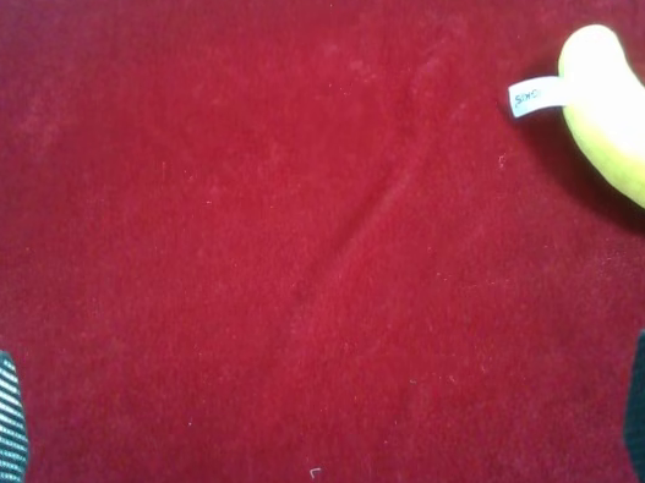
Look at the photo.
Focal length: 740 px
The along-axis distance from the fingertips to the yellow plush banana works out to 11.8 inches.
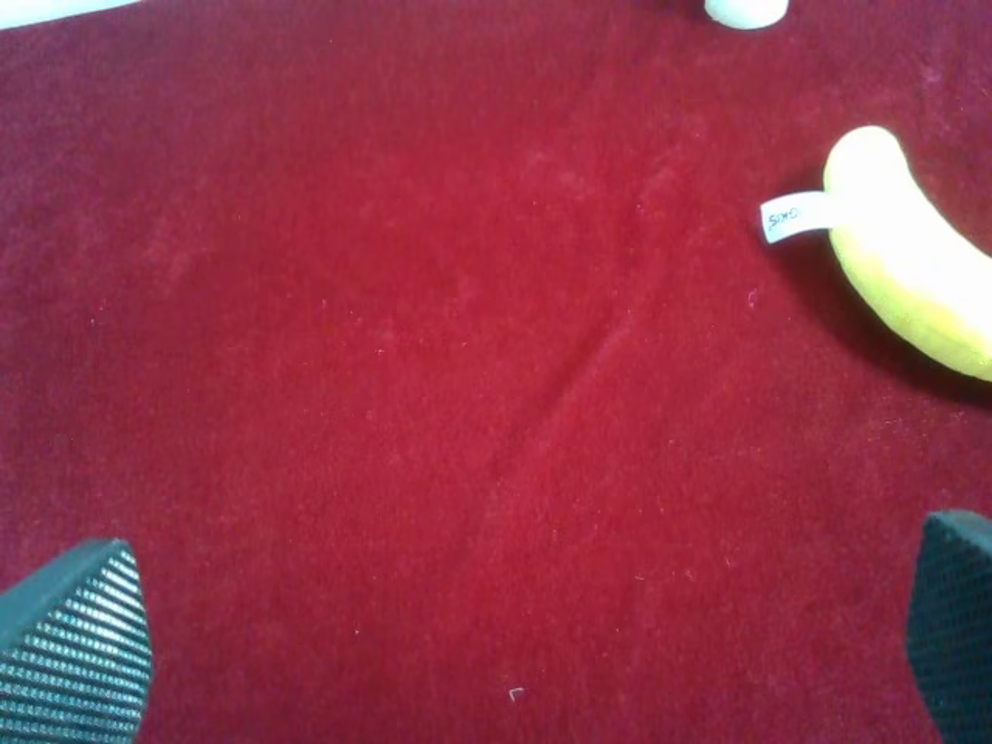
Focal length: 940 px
The along-axis distance from the fingertips to the yellow plush banana works out to 12.2 inches.
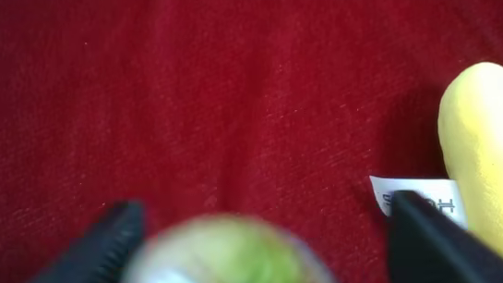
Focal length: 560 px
The along-axis distance from the fingertips to the yellow plush banana works out to 3.6 inches.
